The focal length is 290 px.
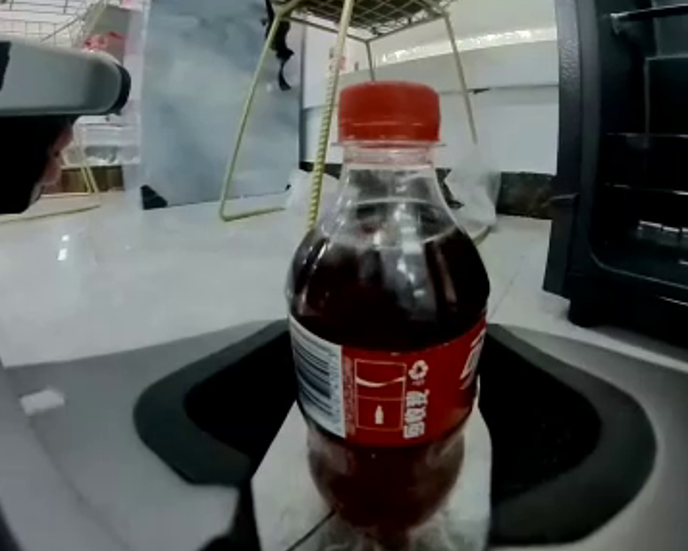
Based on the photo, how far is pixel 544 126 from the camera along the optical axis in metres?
0.47

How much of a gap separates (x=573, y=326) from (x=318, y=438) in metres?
0.23

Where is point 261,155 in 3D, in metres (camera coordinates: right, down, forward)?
(-0.277, -0.371, 0.866)

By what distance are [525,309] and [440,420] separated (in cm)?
21.6

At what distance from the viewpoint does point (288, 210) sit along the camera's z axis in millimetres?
699

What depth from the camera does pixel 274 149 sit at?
0.90 m

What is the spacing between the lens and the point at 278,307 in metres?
0.29

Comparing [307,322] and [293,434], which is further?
[293,434]

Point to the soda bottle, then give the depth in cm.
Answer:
(388, 334), 7.7 cm

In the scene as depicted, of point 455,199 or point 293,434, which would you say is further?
point 455,199

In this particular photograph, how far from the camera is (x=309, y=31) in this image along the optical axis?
820mm

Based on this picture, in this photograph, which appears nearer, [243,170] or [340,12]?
[340,12]

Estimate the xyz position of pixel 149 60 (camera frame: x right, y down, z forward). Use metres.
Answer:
(-0.528, -0.495, 0.543)

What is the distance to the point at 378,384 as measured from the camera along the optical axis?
0.276 ft

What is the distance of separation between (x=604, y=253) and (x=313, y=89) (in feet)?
3.26

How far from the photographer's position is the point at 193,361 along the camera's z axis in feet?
0.27

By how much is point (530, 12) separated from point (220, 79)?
0.94 meters

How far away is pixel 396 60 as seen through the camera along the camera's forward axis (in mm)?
723
